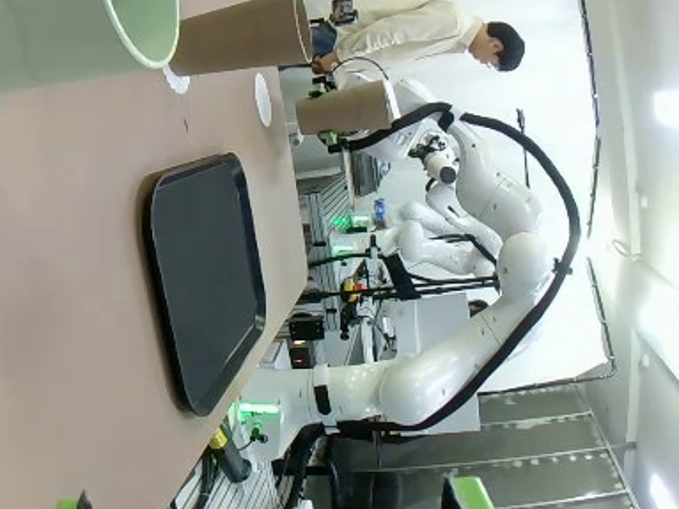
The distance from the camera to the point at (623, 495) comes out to 3995 millimetres.
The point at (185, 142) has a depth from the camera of 731 millimetres.
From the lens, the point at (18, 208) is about 405 millimetres away.
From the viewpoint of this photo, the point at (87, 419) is 460 millimetres away.
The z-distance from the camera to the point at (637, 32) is 3306 millimetres.
